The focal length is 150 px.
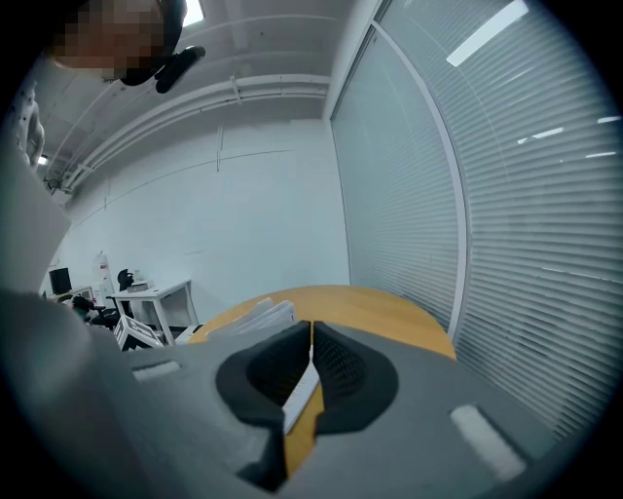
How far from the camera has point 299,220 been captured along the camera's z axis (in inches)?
67.03

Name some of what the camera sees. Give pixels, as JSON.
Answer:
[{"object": "book", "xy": [248, 317]}, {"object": "white desk", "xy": [155, 292]}]

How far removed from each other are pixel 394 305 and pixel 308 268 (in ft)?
4.016

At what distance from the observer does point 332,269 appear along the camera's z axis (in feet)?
5.530

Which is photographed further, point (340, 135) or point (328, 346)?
point (340, 135)

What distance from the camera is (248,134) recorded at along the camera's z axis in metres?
1.584

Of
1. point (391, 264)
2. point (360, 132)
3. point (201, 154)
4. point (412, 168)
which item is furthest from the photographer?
point (201, 154)

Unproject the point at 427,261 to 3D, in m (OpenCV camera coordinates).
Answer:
(0.522, 0.058, 0.571)

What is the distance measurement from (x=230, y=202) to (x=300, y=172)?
92.6 centimetres

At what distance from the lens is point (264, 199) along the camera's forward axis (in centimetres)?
164.8

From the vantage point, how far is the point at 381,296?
0.703m

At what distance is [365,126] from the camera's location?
2.824 feet

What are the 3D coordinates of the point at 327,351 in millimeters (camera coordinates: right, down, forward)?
(9, 68, 87)

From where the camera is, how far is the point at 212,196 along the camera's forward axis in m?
1.554

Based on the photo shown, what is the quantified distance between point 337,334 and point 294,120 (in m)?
2.456

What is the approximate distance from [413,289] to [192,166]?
2644mm

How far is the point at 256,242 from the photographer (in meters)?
1.653

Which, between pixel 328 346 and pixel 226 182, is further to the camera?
pixel 226 182
